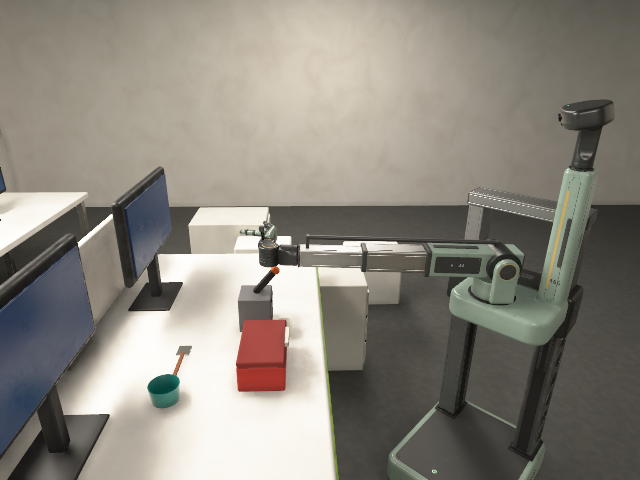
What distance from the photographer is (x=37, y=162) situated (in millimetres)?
5511

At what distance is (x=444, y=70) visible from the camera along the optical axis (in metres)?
5.330

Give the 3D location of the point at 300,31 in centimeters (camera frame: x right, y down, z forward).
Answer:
(-22.1, -236.4, 509.9)

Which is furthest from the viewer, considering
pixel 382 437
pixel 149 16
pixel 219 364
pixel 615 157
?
pixel 615 157

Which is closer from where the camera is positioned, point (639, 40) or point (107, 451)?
point (107, 451)

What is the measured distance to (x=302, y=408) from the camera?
4.717 feet

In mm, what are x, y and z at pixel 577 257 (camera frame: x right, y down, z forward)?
(863, 59, 1506)

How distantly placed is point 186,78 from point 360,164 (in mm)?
2312

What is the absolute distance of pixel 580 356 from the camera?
2964 millimetres

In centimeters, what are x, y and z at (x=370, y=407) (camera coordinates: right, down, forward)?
(28.2, 93.6, 251.3)

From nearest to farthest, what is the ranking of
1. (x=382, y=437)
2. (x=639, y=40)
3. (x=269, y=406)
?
(x=269, y=406), (x=382, y=437), (x=639, y=40)

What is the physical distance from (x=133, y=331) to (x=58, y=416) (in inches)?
24.27

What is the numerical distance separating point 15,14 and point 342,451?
18.331 ft

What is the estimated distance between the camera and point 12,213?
327.9cm

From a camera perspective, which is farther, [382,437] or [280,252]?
[382,437]

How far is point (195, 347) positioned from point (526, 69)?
5.282 m

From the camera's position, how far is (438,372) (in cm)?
279.8

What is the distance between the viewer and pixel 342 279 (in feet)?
8.677

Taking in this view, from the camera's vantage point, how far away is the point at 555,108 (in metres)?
5.559

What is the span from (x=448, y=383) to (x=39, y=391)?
1.623m

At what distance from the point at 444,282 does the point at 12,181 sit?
5270 mm

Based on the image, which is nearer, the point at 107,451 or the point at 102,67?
the point at 107,451

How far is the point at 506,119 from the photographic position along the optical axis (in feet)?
18.313
